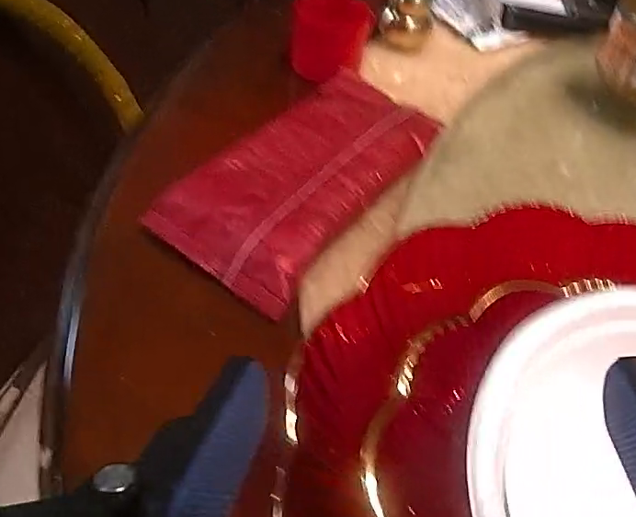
Q1. How far from the camera would you say the spot at pixel (247, 109) is in mm? Return JSON.
A1. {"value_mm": 345}

Q2. Length of the straight line joining the large red scalloped plate seen at (350, 355) and the folded red cloth seen at (295, 180) in mm? Return JSON.
A2. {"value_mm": 144}

Q3. Find out if the folded red cloth seen at (295, 180) is farther than 700 mm from the camera
Return JSON.
A3. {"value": false}

Q4. Please report the distance between the lens and the large red scalloped plate seen at (350, 355). Answer in mm. Return JSON.
A4. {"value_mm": 156}

Q5. Which has the larger distance to the camera, the spot at pixel (113, 110) or the smaller red gold-rimmed plate seen at (442, 373)? Return JSON.
A5. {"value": "spot at pixel (113, 110)"}

Q6. Report the depth value at the spot at pixel (376, 469). Answer in mm. Return JSON.
A6. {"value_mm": 144}

Q7. How far into the scene is the spot at pixel (268, 235), counting from the camera in mm? Return JSON.
A7. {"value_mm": 261}

Q8. Which would the camera see as farther away: the spot at pixel (300, 335) or the spot at pixel (347, 193)? Return JSON.
A8. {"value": "spot at pixel (347, 193)"}

